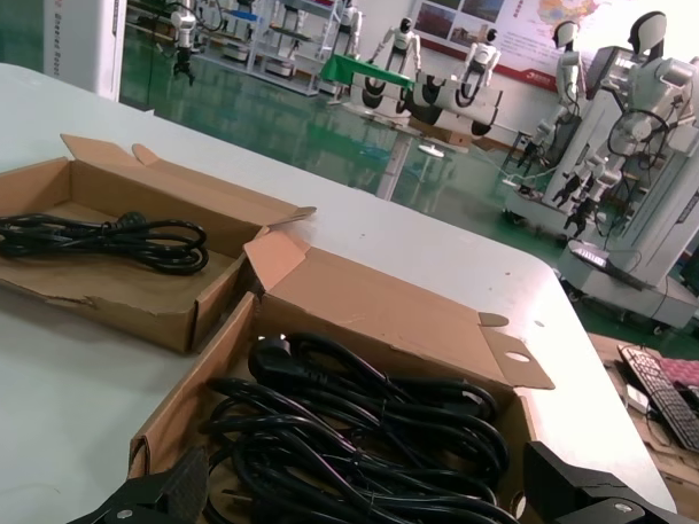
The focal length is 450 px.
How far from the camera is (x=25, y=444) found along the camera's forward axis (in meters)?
0.262

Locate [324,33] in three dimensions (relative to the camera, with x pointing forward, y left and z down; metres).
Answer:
(4.525, 0.254, -2.292)

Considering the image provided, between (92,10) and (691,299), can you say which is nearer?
(92,10)

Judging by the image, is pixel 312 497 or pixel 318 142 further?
pixel 318 142

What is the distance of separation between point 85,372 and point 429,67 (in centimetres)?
485.3

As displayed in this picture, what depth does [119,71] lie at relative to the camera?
6.918ft

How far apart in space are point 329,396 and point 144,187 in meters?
0.331

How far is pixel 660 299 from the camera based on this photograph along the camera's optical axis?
6.518 ft

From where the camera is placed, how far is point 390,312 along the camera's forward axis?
1.473ft

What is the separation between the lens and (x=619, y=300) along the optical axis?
1994mm

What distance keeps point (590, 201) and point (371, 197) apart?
4.807 ft

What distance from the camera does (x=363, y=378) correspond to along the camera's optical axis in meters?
0.347

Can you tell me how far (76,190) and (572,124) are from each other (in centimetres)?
284.6

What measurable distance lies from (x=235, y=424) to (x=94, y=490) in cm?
8.5

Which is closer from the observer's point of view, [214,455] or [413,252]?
[214,455]

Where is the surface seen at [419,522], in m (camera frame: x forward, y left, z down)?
(0.244, -0.039, 0.144)

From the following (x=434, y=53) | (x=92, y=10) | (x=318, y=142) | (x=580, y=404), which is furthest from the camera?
(x=434, y=53)

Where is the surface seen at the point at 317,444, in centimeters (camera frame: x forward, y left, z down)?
(28.4, 2.1, 11.6)

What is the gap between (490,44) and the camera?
14.511 ft

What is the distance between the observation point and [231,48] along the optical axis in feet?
15.602

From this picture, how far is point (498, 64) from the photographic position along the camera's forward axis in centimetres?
450.6

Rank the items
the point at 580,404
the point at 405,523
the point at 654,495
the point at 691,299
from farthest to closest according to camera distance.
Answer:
the point at 691,299, the point at 580,404, the point at 654,495, the point at 405,523

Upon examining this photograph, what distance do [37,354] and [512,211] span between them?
2.934 metres
